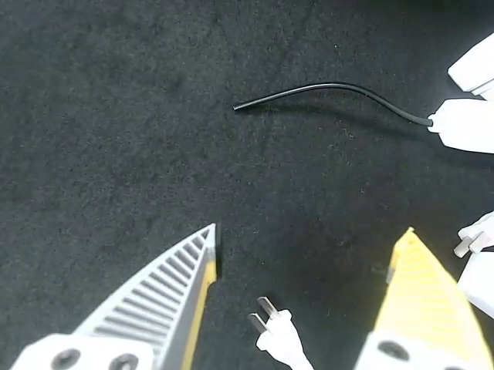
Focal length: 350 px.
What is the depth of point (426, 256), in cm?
10.9
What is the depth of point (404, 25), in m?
0.242
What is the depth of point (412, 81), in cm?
23.4
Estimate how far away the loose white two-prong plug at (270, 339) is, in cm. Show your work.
Actual size ≈ 2.4 cm
Opposite edges: (256, 345), (296, 329)
Apparent size = √((296 − 256)² + (345 − 329)²) = 43 px
Depth = focal length × actual size / apparent size = 350 × 2.4 / 43 = 19.5 cm
